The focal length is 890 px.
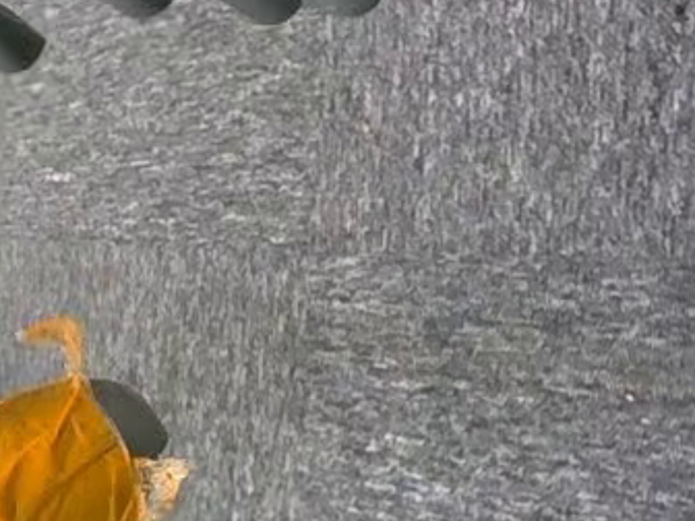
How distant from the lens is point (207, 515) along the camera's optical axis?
0.81 meters

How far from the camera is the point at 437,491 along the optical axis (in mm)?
678

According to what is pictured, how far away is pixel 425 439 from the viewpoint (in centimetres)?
68.6

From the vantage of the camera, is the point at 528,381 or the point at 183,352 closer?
the point at 528,381

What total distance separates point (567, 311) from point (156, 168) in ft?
1.41

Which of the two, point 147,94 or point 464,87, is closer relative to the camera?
point 464,87

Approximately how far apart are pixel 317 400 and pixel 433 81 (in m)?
0.27

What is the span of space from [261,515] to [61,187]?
43.7 centimetres

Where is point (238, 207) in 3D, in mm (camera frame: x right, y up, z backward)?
(-99, 48, -806)

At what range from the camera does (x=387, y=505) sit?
70.3 cm

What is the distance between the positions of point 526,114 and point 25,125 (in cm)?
62.4

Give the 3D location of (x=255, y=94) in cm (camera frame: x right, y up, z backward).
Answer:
(-8.4, 14.9, -80.0)

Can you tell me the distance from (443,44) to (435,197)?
11.4 centimetres

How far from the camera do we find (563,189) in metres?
0.63

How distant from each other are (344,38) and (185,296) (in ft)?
0.92

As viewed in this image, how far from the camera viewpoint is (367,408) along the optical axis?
0.72 meters

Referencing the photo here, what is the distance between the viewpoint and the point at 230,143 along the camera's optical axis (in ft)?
2.68

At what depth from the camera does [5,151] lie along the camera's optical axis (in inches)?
40.94

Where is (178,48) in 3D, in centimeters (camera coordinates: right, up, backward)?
(-16.6, 20.9, -86.2)

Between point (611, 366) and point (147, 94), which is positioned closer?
point (611, 366)

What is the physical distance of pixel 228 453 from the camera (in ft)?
2.63
